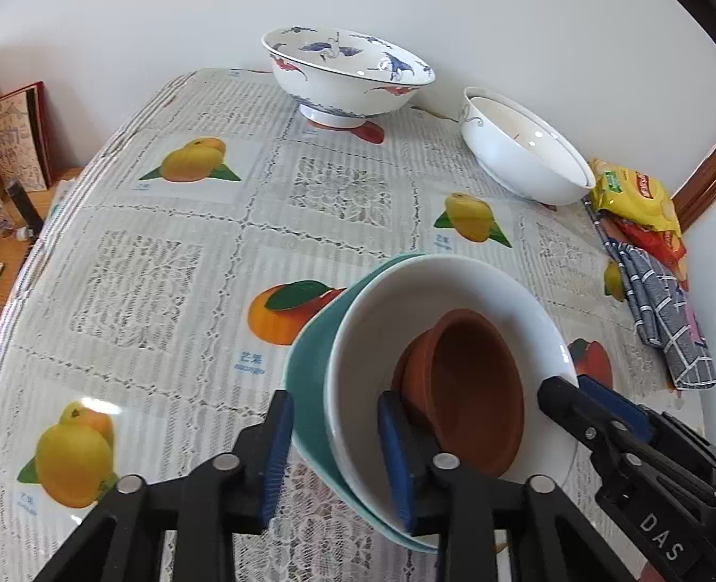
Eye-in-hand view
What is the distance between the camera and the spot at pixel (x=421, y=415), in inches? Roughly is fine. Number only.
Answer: 4
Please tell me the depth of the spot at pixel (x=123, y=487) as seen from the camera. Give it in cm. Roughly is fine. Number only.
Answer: 5
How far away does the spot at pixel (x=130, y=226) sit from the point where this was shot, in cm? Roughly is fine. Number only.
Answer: 19
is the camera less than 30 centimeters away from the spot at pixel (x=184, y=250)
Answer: yes
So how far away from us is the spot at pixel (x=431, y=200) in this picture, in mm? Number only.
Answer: 280
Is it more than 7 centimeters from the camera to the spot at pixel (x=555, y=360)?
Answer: yes
